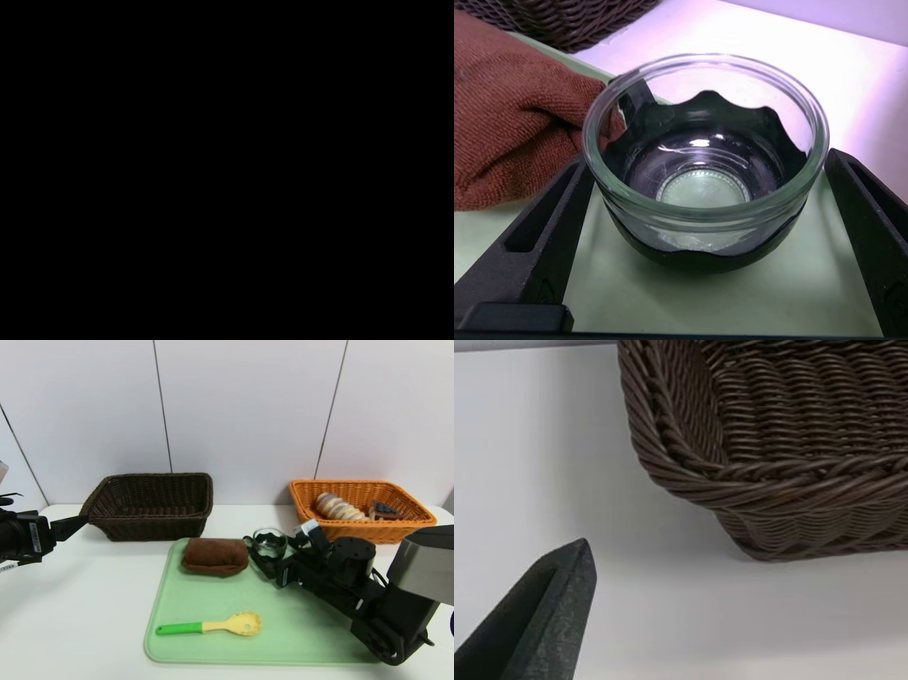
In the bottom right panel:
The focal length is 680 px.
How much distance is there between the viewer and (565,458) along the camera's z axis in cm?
37.6

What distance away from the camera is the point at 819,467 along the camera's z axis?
0.745 feet

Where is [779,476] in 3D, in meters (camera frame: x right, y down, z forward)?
(0.034, -0.011, 0.229)

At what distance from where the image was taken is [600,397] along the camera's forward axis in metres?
0.40

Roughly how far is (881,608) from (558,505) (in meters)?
0.17

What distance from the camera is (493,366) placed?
42.6cm

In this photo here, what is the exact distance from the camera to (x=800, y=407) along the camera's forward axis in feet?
1.20

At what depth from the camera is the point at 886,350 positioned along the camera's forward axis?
1.272ft

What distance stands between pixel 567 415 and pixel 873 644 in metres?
0.21

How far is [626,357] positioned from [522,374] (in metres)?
0.17

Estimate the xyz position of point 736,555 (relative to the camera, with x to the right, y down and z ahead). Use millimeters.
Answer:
(27, 22, 326)

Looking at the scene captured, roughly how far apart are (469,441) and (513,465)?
0.104 ft

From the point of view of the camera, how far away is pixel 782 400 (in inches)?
14.54

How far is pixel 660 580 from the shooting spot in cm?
32.2

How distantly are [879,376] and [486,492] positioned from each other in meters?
0.22

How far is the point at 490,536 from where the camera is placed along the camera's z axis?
34.9 cm

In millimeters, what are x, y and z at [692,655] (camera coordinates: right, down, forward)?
(6, 64, 296)
